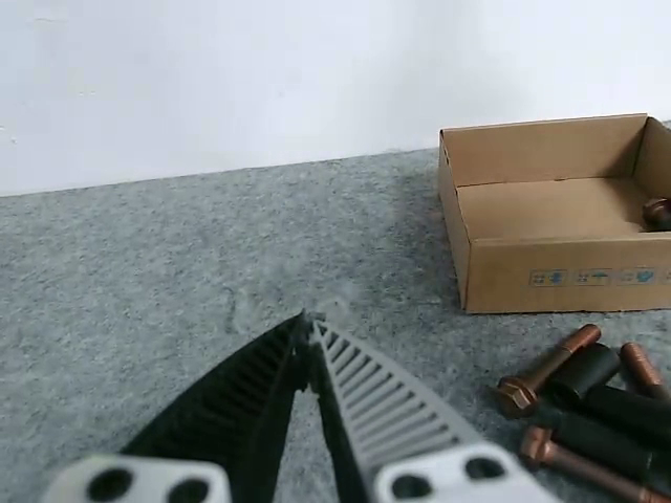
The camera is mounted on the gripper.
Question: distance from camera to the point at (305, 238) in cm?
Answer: 36 centimetres

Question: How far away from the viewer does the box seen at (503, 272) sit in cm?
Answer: 25 centimetres

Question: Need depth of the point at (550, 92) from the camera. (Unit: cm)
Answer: 43 centimetres

